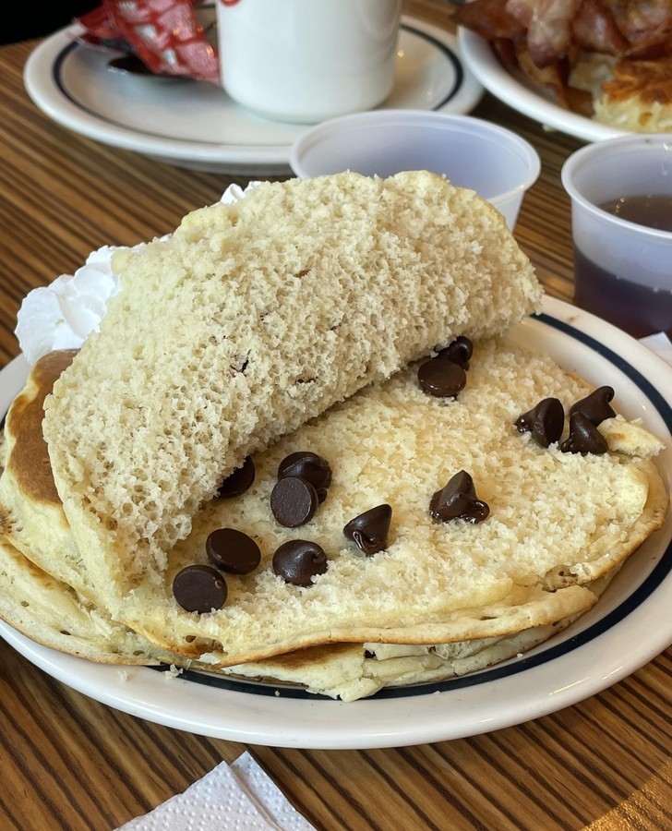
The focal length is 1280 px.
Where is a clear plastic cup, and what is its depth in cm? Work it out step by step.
Location: (423, 150)
Endpoints: (299, 138), (539, 167)
Apparent size = sqrt((539 - 299)^2 + (167 - 138)^2) = 242 px
Real size: about 7.4 cm
Depth = focal length * real size / apparent size = 1280 * 7.4 / 242 = 39.1 cm
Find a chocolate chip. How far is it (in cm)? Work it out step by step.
Location: (458, 500)
Endpoints: (431, 498), (487, 505)
Apparent size = sqrt((487 - 431)^2 + (505 - 498)^2) = 56 px
Real size: about 1.2 cm
Depth = focal length * real size / apparent size = 1280 * 1.2 / 56 = 27.4 cm
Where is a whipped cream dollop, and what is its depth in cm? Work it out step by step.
Location: (76, 300)
Endpoints: (18, 344), (257, 182)
Apparent size = sqrt((257 - 18)^2 + (344 - 182)^2) = 289 px
Real size: about 7.5 cm
Depth = focal length * real size / apparent size = 1280 * 7.5 / 289 = 33.2 cm
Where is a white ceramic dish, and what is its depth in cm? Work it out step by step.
Location: (209, 110)
Endpoints: (42, 110), (482, 91)
Apparent size = sqrt((482 - 42)^2 + (110 - 91)^2) = 440 px
Real size: about 16.4 cm
Depth = focal length * real size / apparent size = 1280 * 16.4 / 440 = 47.7 cm
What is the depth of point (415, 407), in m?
0.297
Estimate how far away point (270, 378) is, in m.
0.278
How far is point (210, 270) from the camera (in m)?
0.281
